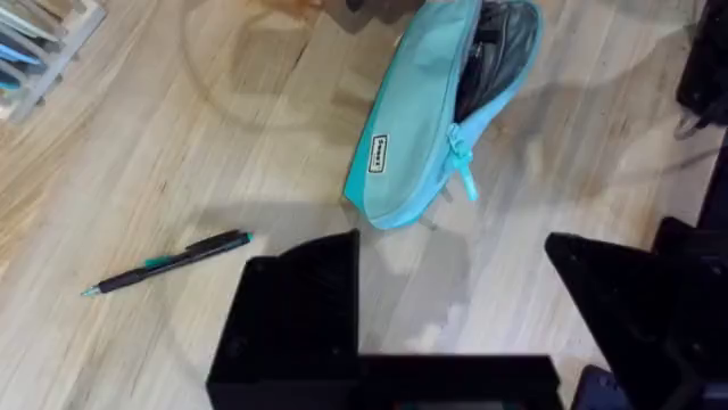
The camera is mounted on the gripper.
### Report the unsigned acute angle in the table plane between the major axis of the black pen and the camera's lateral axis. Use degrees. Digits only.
20

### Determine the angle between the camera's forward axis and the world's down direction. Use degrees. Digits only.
10

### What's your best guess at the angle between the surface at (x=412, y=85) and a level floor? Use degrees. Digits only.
44

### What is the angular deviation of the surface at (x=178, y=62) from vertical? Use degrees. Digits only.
90

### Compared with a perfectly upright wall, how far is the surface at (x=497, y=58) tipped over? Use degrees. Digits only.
22

